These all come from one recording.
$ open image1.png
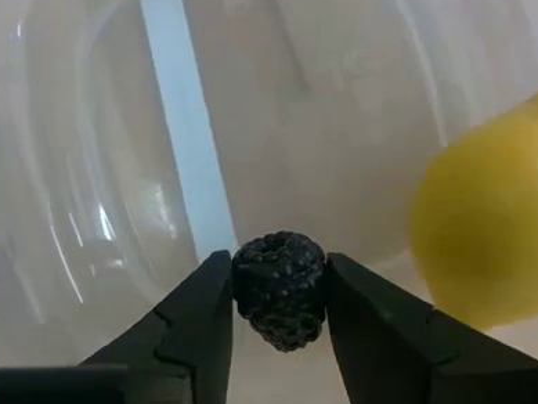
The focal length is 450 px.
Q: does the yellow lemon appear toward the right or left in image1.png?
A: Right.
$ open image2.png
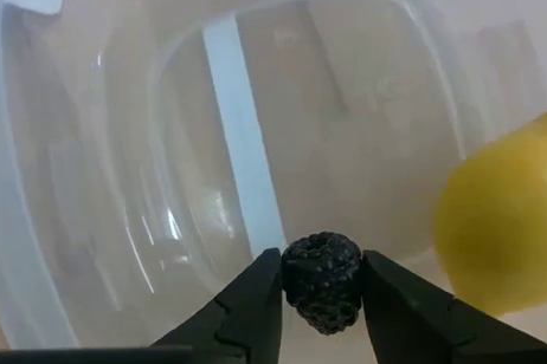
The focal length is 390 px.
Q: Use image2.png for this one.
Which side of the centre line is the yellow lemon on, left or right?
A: Right.
